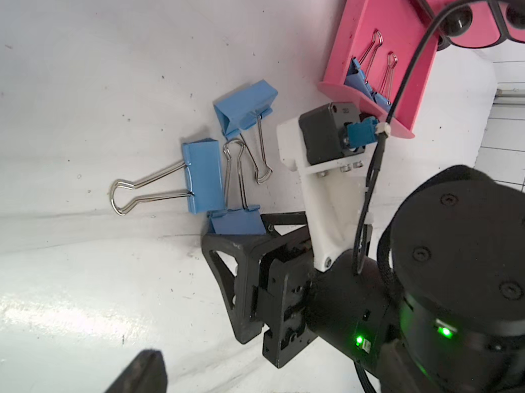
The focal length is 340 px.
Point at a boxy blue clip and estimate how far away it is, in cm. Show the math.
Position in the image: (200, 160)
Edges: (112, 184), (221, 174)
Span in pixels = √((221 − 112)² + (184 − 174)²) = 109 px
Actual span ≈ 7.6 cm
Distance from the camera = focal length × actual span / span in pixels = 340 × 7.6 / 109 = 23.7 cm
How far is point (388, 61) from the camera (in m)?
0.422
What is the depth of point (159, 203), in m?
0.245
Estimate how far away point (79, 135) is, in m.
0.201
